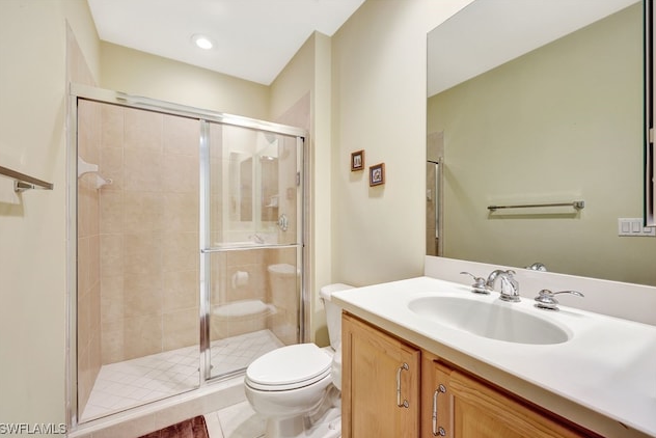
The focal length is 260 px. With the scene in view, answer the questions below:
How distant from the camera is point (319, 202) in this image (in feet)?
6.47

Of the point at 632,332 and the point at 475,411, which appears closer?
the point at 475,411

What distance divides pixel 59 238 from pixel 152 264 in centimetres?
103

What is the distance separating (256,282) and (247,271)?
14 cm

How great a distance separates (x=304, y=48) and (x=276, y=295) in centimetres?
201

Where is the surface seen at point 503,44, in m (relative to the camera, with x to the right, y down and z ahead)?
(0.71, -0.70, 1.05)

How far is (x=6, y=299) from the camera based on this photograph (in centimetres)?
75

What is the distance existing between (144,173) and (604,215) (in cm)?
276

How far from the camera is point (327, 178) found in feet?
6.60

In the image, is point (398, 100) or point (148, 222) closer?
point (398, 100)

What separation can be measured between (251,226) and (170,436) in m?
1.28

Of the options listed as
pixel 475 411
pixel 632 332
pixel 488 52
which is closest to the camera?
pixel 475 411

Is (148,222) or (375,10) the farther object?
(148,222)

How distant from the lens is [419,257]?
133 centimetres

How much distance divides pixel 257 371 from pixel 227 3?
221 centimetres

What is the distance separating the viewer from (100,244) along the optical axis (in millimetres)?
1984

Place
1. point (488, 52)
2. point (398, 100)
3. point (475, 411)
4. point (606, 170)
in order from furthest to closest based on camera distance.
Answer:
point (398, 100), point (488, 52), point (606, 170), point (475, 411)

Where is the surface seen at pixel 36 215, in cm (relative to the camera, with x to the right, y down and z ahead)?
(-108, -1, 96)

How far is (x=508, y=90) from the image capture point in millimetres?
1034

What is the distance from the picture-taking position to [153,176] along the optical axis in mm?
2184

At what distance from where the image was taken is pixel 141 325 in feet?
6.99

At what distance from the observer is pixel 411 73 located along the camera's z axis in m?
1.37

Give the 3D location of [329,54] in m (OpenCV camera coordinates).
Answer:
(0.01, -1.26, 2.00)
